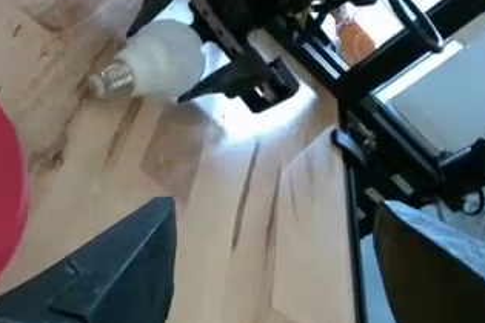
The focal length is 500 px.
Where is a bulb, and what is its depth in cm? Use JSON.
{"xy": [159, 65], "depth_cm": 36.5}
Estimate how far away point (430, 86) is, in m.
2.98
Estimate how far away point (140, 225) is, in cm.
8.8
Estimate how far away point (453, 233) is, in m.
0.09
